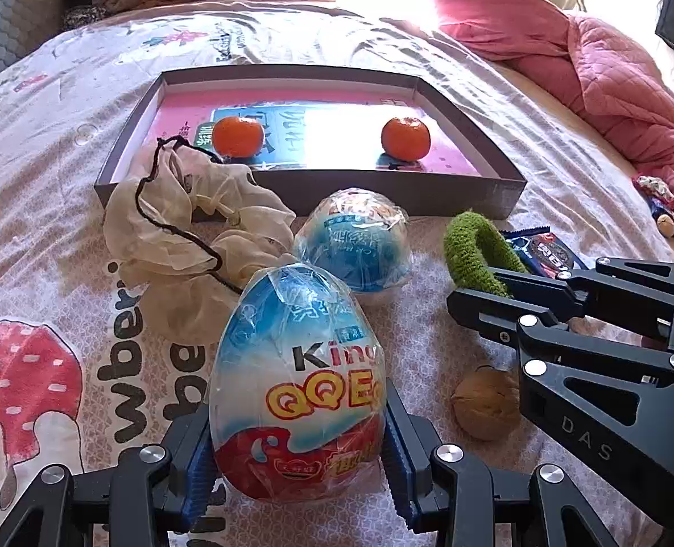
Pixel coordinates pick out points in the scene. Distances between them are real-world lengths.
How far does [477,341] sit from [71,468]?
0.674 ft

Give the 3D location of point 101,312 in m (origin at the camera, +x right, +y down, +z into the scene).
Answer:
(-0.120, 0.019, 0.150)

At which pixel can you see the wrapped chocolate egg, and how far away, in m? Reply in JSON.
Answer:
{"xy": [297, 389], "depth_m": 0.077}

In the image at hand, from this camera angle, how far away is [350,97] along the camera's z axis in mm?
362

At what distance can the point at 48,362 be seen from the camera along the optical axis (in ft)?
0.401

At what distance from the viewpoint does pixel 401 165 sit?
27.6 centimetres

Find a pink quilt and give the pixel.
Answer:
[612,71]

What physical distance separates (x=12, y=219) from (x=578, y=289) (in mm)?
366

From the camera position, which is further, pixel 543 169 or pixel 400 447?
pixel 543 169

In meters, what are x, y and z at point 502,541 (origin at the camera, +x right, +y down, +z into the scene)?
(0.074, 0.111, 0.104)

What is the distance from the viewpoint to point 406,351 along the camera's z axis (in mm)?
164

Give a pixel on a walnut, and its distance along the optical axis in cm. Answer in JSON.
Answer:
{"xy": [487, 403], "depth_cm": 13.4}

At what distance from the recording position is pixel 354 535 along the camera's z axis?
0.356ft

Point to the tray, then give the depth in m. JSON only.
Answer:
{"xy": [311, 187], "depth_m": 0.207}

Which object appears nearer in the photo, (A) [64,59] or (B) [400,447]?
(B) [400,447]

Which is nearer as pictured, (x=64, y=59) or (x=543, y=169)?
(x=543, y=169)

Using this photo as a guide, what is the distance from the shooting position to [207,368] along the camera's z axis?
14.2 cm

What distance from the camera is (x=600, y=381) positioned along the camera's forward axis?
0.268 feet

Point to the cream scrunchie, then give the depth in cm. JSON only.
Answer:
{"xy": [186, 241], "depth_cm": 13.1}

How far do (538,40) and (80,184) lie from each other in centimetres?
97.1

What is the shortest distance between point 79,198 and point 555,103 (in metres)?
0.885

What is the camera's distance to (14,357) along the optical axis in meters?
0.114

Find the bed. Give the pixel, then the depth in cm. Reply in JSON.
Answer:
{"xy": [27, 224], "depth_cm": 17.9}
